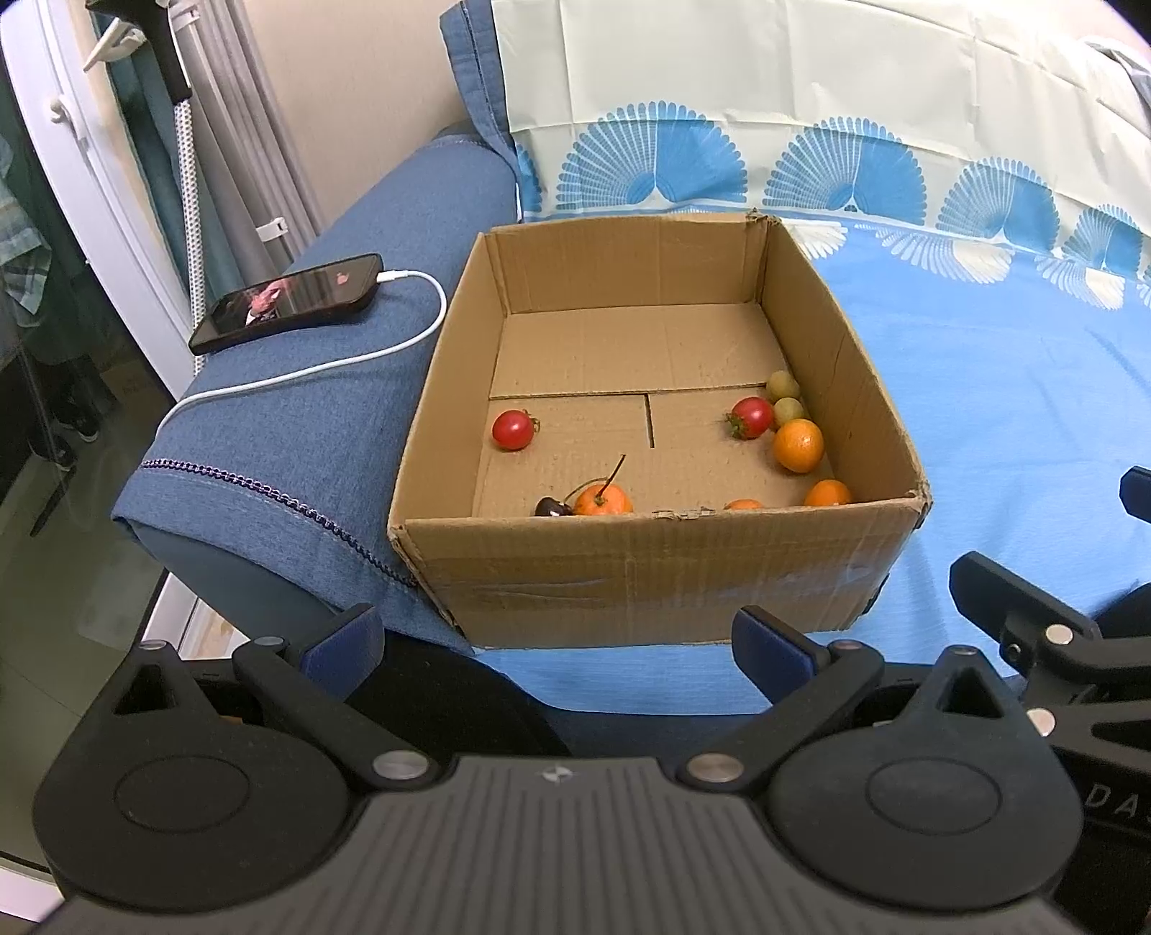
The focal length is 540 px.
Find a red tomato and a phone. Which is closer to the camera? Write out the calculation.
Red tomato: at (513, 430), depth ≈ 40.9 cm
Phone: at (288, 303), depth ≈ 34.8 cm
Comparison: 34.8 < 40.9
Closer: phone
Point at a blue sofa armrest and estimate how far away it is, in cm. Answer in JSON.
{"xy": [303, 461], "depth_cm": 28.1}
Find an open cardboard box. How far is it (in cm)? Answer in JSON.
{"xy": [648, 569], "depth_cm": 27.1}
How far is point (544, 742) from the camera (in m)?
0.299
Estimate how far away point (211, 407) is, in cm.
29.2
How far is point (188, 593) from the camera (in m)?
0.917
